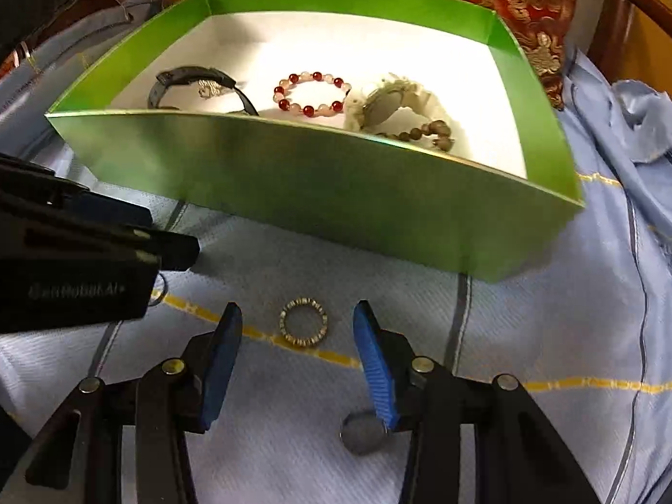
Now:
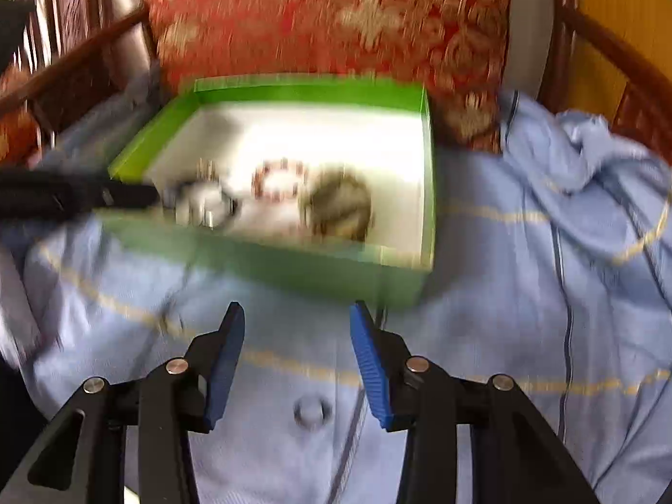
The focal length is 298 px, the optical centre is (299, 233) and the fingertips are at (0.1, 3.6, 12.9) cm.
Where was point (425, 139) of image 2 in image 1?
[510, 62]
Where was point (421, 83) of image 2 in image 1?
[492, 6]
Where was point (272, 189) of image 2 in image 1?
[303, 104]
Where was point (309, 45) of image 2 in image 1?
out of view
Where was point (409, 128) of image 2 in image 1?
[474, 54]
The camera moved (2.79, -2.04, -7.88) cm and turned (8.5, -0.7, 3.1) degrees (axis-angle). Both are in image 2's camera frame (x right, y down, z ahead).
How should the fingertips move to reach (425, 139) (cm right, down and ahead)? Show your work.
Match in image 1: (510, 62)
Lens distortion: too large to triangulate
Depth ~ 23.1 cm
Right of the camera ~ 10.8 cm
Down from the camera ~ -8.1 cm
Offset = (right, down, depth) - fingertips = (10.8, -8.1, 23.1) - (0.1, 3.6, 12.9) = (10.7, -11.7, 10.2) cm
Is that point where the fingertips would close? no
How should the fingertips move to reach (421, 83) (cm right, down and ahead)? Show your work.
Match in image 1: (492, 6)
Lens distortion: too large to triangulate
Depth ~ 24.8 cm
Right of the camera ~ 12.0 cm
Down from the camera ~ -14.8 cm
Offset = (right, down, depth) - fingertips = (12.0, -14.8, 24.8) - (0.1, 3.6, 12.9) = (11.9, -18.4, 11.9) cm
Is that point where the fingertips would close? no
